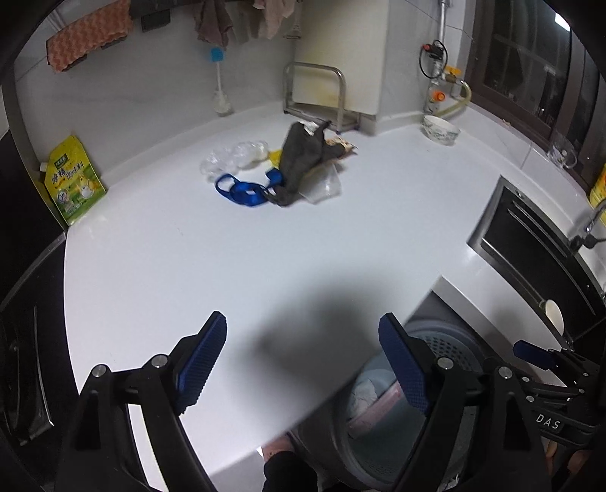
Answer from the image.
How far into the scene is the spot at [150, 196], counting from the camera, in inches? About 14.1 inches
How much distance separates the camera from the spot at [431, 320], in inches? About 11.5 inches
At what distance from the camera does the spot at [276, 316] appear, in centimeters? About 23.2 centimeters
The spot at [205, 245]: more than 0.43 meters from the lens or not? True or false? False
